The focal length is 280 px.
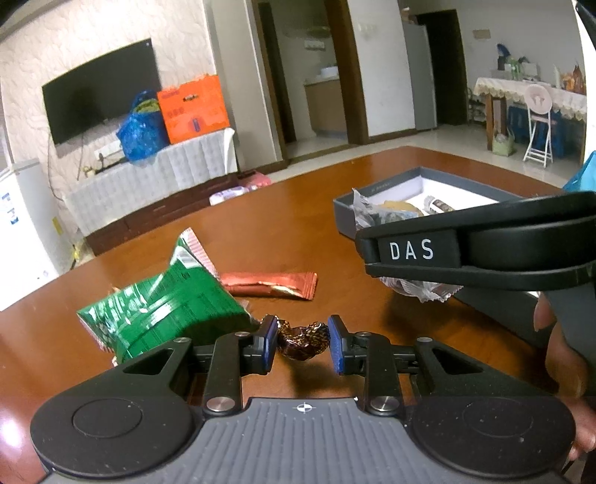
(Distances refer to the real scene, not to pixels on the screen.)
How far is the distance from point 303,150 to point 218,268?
118.29 inches

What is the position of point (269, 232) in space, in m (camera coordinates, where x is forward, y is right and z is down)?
(0.400, -0.049, -0.033)

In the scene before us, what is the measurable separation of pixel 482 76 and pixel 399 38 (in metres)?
1.797

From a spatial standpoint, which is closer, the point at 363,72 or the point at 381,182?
the point at 381,182

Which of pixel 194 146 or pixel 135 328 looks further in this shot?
pixel 194 146

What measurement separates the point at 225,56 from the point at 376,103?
172.6 cm

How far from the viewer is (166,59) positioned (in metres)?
1.619

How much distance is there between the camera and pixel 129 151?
149.2 cm

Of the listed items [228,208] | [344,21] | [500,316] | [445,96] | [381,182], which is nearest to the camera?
[500,316]

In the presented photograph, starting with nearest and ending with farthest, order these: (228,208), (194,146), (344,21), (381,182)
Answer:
(381,182), (228,208), (194,146), (344,21)

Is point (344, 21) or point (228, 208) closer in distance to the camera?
point (228, 208)

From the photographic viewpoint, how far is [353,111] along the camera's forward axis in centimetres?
275.7

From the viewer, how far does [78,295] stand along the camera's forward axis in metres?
0.348

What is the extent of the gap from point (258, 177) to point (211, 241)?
6.257 feet

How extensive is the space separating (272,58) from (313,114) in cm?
104.8

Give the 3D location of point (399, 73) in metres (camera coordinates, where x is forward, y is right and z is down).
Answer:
(2.678, 1.150, -2.173)

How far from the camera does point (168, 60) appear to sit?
1637 mm

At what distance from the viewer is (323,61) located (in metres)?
3.405

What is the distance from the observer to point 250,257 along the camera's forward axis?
13.93 inches

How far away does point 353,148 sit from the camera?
9.227ft

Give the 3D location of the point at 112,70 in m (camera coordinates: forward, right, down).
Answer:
(1.405, -1.467, -1.423)

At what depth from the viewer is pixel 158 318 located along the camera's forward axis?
6.51 inches

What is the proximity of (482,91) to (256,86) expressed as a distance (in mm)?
2167
